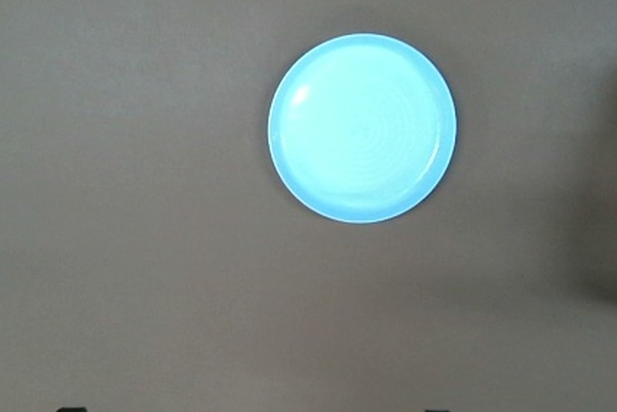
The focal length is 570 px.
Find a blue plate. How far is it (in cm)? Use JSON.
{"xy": [363, 130], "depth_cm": 57.4}
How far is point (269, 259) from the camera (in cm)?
61.5
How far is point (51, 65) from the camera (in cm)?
60.0
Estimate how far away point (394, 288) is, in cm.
60.7
